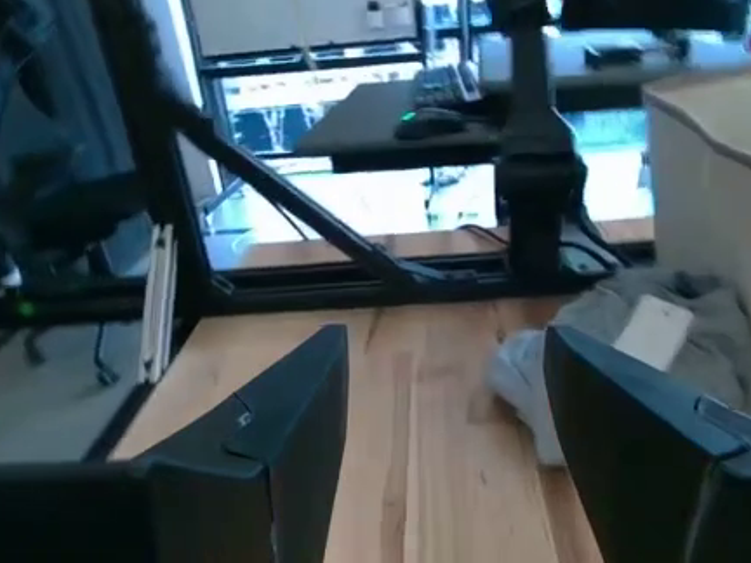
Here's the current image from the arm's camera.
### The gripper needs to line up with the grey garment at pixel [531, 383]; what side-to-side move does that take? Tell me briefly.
About 7.8 cm right.

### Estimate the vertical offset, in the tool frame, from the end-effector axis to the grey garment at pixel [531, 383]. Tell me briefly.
Should be 17.5 cm down.

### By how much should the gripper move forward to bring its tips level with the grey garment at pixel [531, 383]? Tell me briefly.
Looks like 24.8 cm.

